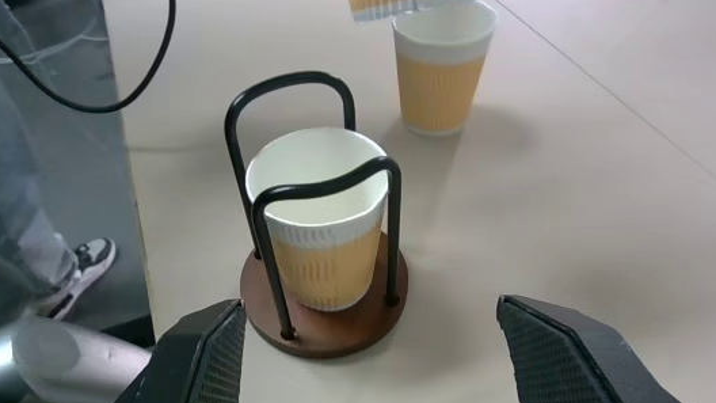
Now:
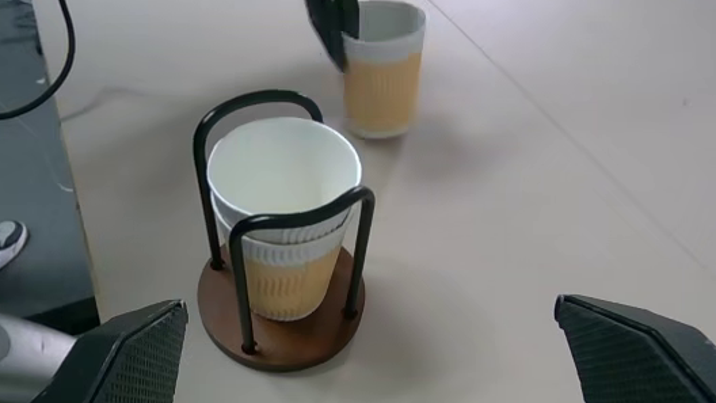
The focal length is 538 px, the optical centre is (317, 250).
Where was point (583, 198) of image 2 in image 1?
[657, 184]
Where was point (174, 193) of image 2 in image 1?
[225, 189]
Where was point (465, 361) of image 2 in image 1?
hidden
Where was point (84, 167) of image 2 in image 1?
[144, 169]
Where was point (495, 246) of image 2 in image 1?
[553, 235]
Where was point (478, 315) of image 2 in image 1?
hidden
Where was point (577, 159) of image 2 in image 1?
[649, 144]
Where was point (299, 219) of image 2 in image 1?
[321, 191]
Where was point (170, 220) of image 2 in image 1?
[220, 215]
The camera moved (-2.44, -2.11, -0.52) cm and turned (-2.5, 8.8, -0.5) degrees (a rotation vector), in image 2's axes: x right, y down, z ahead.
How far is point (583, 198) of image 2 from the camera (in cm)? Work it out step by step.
Match in image 1: (657, 184)
Lens distortion: small
Corrected for the turn = (657, 184) rotated by (2.5, -8.8, 0.5) degrees = (553, 169)
Shift in x = 553 - 583 = -30 px
Pixels from centre = 553 - 317 = 236 px
Depth = (focal length · move right - pixels from centre · move ahead) / shift = (538 · (-2.44) - 236 · (-0.52)) / (-30) = (-1312.72 - (-122.72)) / (-30) = -1190 / (-30) = 39.7 cm
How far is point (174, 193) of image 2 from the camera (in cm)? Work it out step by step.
Match in image 1: (225, 189)
Lens distortion: small
Corrected for the turn = (225, 189) rotated by (2.5, -8.8, 0.5) degrees = (137, 161)
Shift in x = 137 - 174 = -37 px
Pixels from centre = 137 - 317 = -180 px
Depth = (focal length · move right - pixels from centre · move ahead) / shift = (538 · (-2.44) - (-180) · (-0.52)) / (-37) = (-1312.72 - 93.6) / (-37) = -1406.32 / (-37) = 38.0 cm
